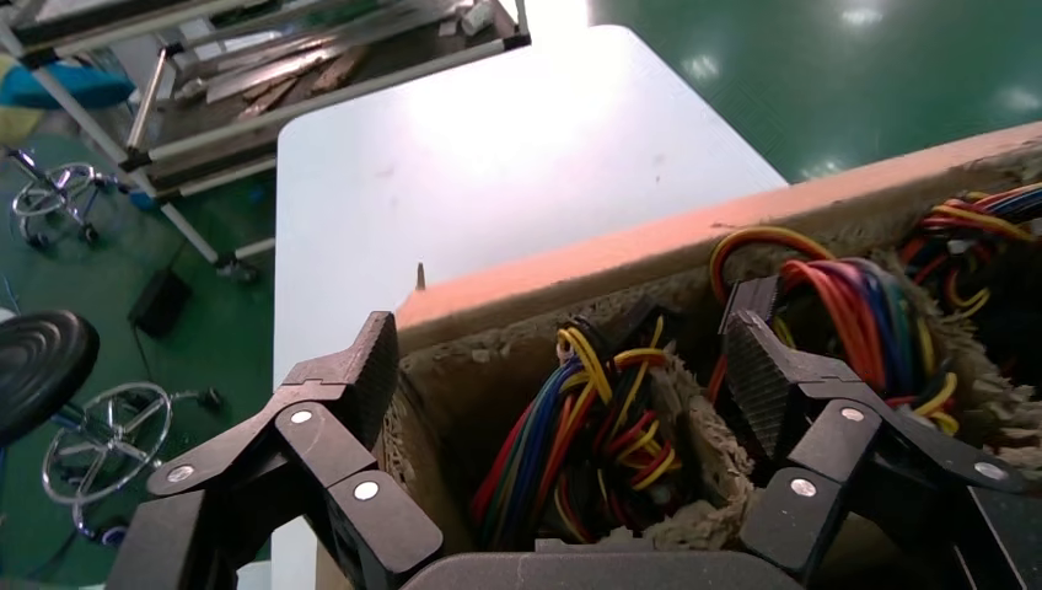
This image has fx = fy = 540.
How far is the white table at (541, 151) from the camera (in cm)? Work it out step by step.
Actual size ≈ 58.4 cm
Opposite edges: (276, 255), (694, 92)
Size in pixels = √((694 - 276)² + (255 - 92)²) = 449 px
Depth = focal length × actual size / size in pixels = 540 × 58.4 / 449 = 70.2 cm
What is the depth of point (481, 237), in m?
0.62
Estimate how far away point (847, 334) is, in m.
0.14
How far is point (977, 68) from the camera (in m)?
1.69
